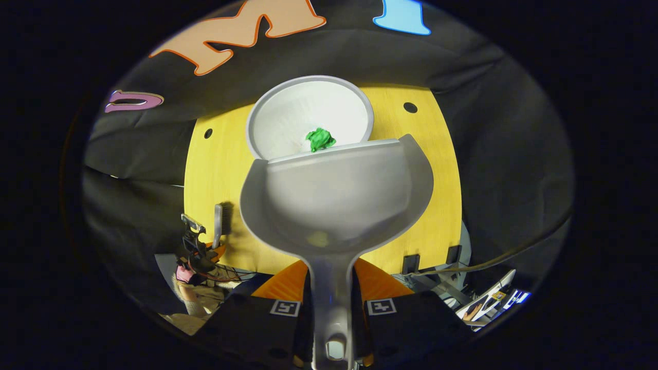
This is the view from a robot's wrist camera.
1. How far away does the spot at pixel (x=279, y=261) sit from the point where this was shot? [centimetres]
48.7 cm
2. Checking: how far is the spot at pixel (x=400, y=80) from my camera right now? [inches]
17.1 in
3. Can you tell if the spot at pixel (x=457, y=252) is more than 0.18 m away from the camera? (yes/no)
Yes
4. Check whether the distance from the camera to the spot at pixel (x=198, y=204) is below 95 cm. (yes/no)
Yes
